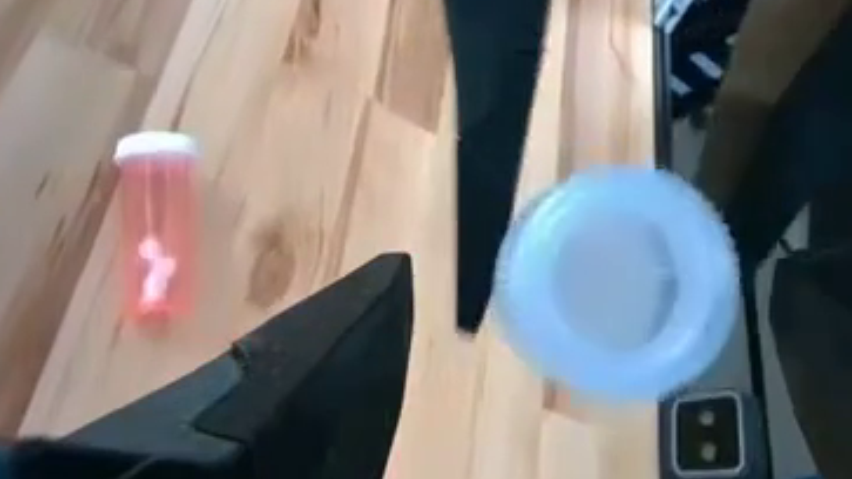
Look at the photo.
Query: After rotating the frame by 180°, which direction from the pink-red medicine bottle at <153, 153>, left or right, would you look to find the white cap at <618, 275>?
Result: Left.
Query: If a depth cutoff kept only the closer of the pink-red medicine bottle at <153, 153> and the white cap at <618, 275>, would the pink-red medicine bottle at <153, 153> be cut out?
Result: Yes.
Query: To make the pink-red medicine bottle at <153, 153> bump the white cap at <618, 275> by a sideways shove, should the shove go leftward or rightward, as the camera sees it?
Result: Rightward.
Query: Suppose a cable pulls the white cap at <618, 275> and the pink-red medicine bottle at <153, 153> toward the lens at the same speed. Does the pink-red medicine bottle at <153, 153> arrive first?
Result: No.
